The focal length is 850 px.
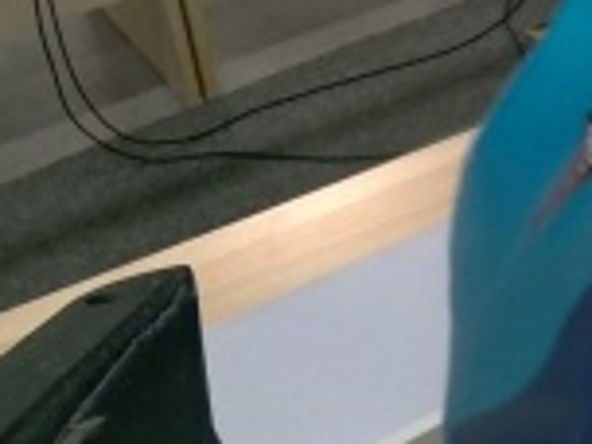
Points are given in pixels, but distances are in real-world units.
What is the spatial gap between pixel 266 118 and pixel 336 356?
1.24m

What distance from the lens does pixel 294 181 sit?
4.851 feet

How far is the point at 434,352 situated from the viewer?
1.272 ft

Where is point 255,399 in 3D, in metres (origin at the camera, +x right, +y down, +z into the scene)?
(-0.016, 0.078, 0.386)

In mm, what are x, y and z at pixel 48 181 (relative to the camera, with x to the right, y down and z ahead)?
(-395, -66, 1535)

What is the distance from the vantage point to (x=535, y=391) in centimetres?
14.9

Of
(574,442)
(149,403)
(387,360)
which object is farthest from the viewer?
(387,360)

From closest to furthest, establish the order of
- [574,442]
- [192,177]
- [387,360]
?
[574,442]
[387,360]
[192,177]

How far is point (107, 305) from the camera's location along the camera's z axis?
3.52 inches

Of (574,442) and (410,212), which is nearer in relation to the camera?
(574,442)

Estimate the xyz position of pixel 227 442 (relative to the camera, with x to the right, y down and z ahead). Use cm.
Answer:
(-2.7, 9.4, 37.2)

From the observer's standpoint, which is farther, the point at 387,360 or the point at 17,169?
the point at 17,169

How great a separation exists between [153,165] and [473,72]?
0.64 m

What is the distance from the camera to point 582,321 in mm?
146

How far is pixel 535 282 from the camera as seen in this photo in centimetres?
13.8

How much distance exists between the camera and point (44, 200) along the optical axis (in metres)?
1.51

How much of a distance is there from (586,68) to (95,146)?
1.51m

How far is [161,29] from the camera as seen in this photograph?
1580 millimetres

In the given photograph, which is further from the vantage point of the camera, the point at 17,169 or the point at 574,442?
the point at 17,169

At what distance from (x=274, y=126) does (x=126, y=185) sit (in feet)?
0.90

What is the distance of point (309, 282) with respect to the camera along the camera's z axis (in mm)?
427

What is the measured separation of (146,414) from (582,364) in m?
0.10

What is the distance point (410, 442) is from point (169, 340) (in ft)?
0.63
